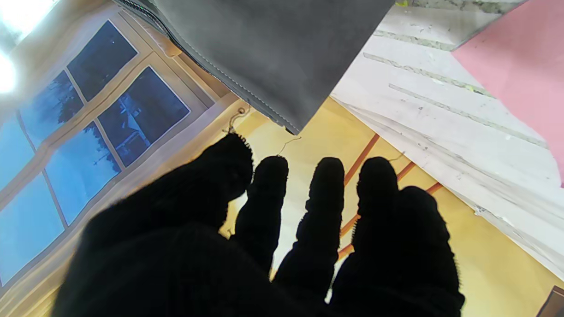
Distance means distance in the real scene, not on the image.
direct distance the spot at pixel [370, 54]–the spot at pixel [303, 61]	230 millimeters
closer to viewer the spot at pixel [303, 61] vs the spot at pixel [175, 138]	The spot at pixel [303, 61]
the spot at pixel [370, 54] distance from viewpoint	328 millimeters
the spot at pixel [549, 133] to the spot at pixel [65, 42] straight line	1208 millimeters
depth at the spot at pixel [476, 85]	235 millimeters
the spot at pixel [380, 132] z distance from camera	517 millimeters
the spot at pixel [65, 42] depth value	840 millimeters
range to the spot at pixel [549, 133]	211 millimeters
